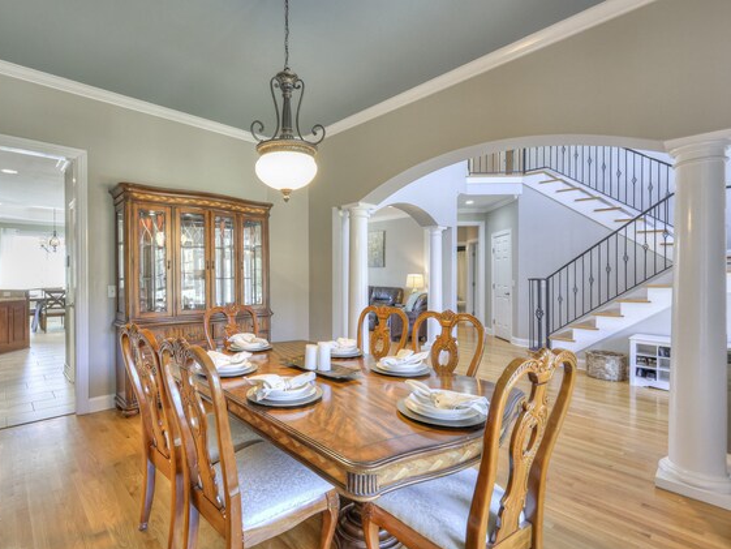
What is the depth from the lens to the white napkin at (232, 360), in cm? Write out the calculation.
Opposite edges: (207, 352), (251, 354)
Physical size across the view ≈ 23.4 cm
Size in pixels = √((251 − 207)² + (354 − 352)²) = 44 px
Focal length ≈ 390 px
Depth = focal length × physical size ÷ size in pixels = 390 × 23.4 ÷ 44 = 207.4 cm
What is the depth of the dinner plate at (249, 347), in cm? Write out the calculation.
Opposite edges: (228, 348), (271, 346)
Physical size across the view ≈ 28.4 cm
Size in pixels = √((271 − 228)² + (348 − 346)²) = 43 px
Depth = focal length × physical size ÷ size in pixels = 390 × 28.4 ÷ 43 = 257.6 cm
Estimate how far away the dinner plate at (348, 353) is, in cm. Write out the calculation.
Opposite edges: (330, 352), (362, 352)
Physical size across the view ≈ 19.3 cm
Size in pixels = 362 − 330 = 32 px
Depth = focal length × physical size ÷ size in pixels = 390 × 19.3 ÷ 32 = 235.2 cm
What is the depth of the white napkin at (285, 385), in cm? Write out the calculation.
Opposite edges: (247, 393), (315, 390)
Physical size across the view ≈ 28.0 cm
Size in pixels = √((315 − 247)² + (393 − 390)²) = 68 px
Depth = focal length × physical size ÷ size in pixels = 390 × 28.0 ÷ 68 = 160.6 cm
